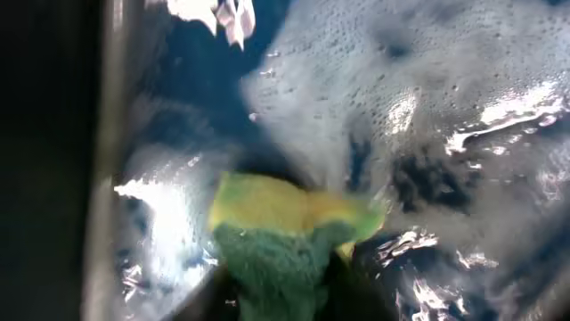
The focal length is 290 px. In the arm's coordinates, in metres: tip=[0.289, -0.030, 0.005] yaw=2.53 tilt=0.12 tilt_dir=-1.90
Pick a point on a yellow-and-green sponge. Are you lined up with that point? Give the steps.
Yellow-and-green sponge: at (285, 222)
Going straight down, the gripper lands at: (282, 263)
Offset right in the image ≈ 0.001 m
Offset up in the image ≈ 0.021 m
Image right, in the arm's axes = (cos(yaw), sin(yaw)) = (cos(2.53), sin(2.53)) = (-0.819, 0.574)
Image up, in the arm's axes = (-sin(yaw), cos(yaw)) = (-0.574, -0.819)
Move = offset right × image right + offset up × image up = 0.001 × (-0.819, 0.574) + 0.021 × (-0.574, -0.819) = (-0.013, -0.017) m
Target = tip + move = (0.289, -0.030) + (-0.013, -0.017) = (0.276, -0.047) m
Distance to move = √((-0.013)² + (-0.017)²) = 0.021 m
Lined up (within 0.02 m)? 0.021 ≥ 0.02, so no
